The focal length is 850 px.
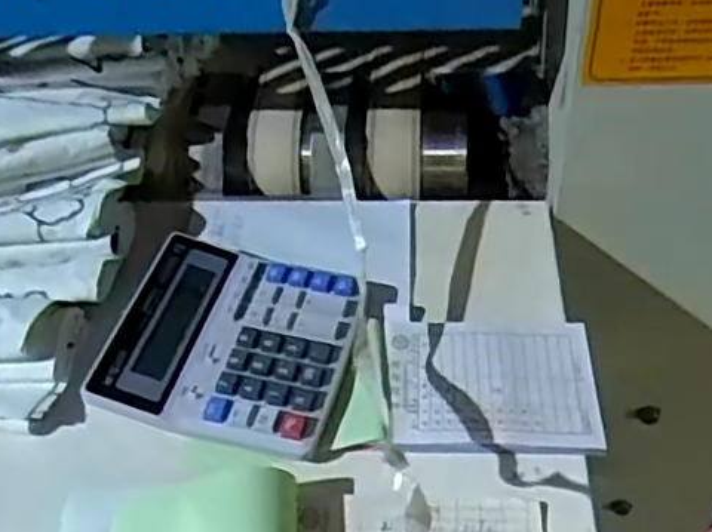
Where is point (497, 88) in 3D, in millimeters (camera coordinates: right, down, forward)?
(136, -171, 816)

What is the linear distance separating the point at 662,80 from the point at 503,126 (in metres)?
0.179

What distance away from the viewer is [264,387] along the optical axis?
57.5 centimetres

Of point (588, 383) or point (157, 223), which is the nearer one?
point (588, 383)

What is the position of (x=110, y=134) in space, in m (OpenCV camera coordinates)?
(-0.210, -0.113, 0.719)

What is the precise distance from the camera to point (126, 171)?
28.31 inches

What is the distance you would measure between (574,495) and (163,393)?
0.277 meters

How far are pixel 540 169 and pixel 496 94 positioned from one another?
0.093 m

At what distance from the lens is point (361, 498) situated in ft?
1.750

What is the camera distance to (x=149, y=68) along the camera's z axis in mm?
757

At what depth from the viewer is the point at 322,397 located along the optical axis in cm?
56.9

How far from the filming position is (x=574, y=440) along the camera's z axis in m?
0.548

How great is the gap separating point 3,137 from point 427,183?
37.7 cm

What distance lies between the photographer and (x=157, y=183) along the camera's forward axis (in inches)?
29.72

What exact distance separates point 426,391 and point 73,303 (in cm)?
27.7

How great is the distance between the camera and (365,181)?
759 mm

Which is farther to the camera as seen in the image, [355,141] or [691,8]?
[355,141]

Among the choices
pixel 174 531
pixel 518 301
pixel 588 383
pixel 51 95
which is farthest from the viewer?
pixel 51 95

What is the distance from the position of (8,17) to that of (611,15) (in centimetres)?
48.0

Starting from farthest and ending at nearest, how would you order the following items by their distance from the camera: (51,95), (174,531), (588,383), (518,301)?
(51,95) > (518,301) > (588,383) > (174,531)

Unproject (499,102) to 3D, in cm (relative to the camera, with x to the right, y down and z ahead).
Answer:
(13.5, -15.4, 80.0)

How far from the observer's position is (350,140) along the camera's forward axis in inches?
29.95

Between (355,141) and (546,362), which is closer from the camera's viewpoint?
(546,362)
